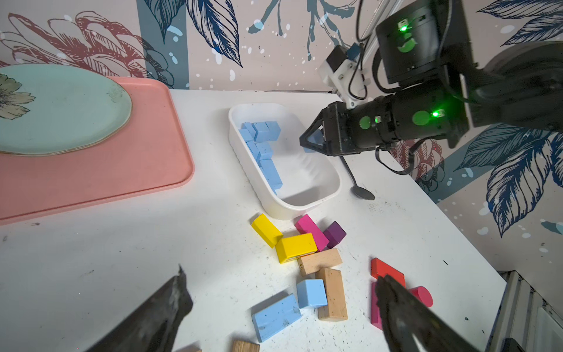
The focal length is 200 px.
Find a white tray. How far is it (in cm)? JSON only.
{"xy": [309, 176], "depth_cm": 44.3}
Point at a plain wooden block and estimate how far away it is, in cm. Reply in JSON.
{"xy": [333, 312], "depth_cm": 26.5}
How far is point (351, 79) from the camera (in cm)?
27.4
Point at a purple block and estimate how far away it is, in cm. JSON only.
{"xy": [335, 233], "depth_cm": 34.6}
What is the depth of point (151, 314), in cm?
7.1
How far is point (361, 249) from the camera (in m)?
0.382
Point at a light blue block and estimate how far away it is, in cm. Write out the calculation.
Location: (274, 318)
Edge pixels: (255, 329), (298, 306)
Apparent size = sqrt((298 - 255)^2 + (329 - 306)^2) = 49 px
Actual size ≈ 6.1 cm
Depth = focal length * actual size / apparent size = 200 * 6.1 / 49 = 24.9 cm
